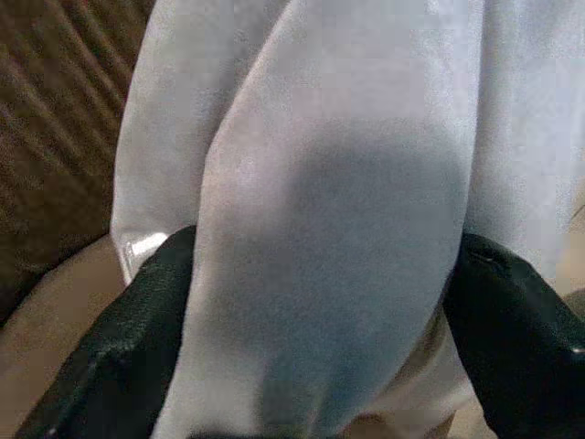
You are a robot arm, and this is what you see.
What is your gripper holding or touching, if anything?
It is holding a piece of soft, pale grey fabric.

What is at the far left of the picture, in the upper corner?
A dark brown, ridged surface

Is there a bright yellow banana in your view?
No, there is no banana in view.

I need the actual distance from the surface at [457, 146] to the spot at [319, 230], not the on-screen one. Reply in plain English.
In the real scene, the surface at [457, 146] and the spot at [319, 230] are separated by 3.2cm, point to point.

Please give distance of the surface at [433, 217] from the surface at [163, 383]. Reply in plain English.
The surface at [433, 217] and the surface at [163, 383] sit about 6.2cm from each other.

